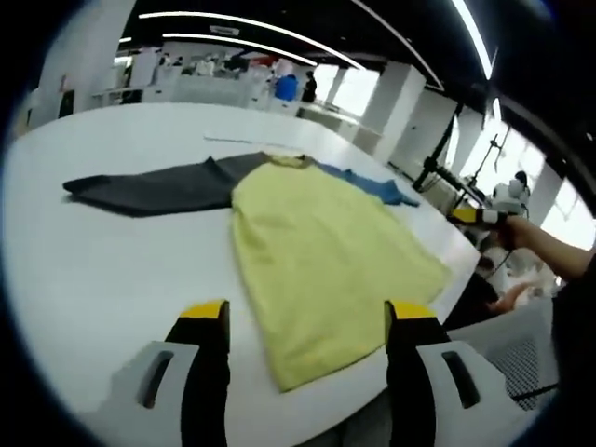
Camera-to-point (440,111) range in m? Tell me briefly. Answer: Roughly 3.448 meters.
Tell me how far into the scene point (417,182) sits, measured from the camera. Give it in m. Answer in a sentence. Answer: It's roughly 0.875 meters from the lens.
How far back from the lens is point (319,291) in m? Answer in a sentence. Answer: It's 0.201 meters away.
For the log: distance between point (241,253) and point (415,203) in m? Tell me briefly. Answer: roughly 0.549 meters
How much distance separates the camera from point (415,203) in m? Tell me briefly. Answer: 0.555 meters from the camera.
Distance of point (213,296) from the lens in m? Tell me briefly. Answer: Somewhere near 0.155 meters.
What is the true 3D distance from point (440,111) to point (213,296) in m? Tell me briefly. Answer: Somewhere around 5.384 meters.
